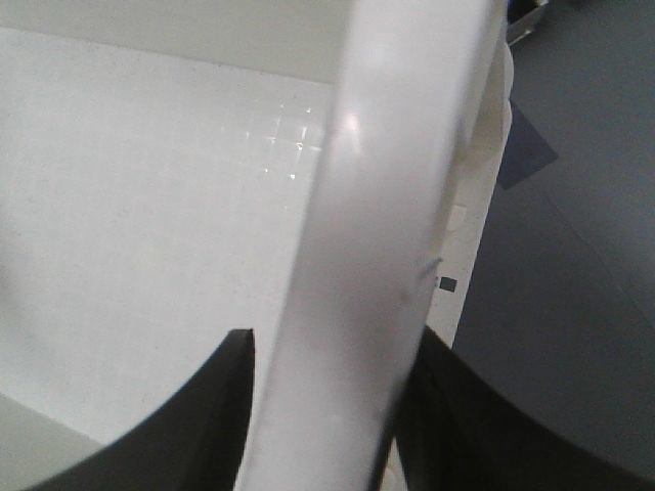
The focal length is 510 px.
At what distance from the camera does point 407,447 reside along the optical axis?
0.363 feet

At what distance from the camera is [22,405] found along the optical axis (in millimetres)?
367

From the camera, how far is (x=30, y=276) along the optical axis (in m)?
0.35

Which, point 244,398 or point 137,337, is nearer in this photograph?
point 244,398

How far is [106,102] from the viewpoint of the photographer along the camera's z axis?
1.094 ft

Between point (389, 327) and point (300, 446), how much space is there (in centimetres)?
2.3

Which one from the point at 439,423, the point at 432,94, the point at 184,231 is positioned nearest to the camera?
the point at 432,94

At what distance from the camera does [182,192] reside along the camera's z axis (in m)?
0.31

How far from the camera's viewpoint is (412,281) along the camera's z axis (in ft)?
0.24

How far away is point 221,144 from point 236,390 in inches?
9.48

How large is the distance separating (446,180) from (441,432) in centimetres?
5.1

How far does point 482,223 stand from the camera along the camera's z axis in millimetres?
205

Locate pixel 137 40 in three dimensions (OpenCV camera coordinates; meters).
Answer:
(-0.118, -0.119, 0.320)

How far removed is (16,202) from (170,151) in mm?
122

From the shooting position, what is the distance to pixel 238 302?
0.31 metres

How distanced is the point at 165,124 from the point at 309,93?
0.307 ft

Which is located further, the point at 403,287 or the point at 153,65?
the point at 153,65

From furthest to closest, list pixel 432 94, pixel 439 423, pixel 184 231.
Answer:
pixel 184 231 → pixel 439 423 → pixel 432 94

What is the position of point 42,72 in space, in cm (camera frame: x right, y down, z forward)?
(-19.4, -10.8, 35.0)

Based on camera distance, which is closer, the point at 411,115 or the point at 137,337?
the point at 411,115

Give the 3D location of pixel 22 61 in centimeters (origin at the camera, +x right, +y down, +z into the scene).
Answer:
(-21.1, -11.6, 35.5)

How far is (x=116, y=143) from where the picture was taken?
0.32m

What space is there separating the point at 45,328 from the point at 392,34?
0.36 metres
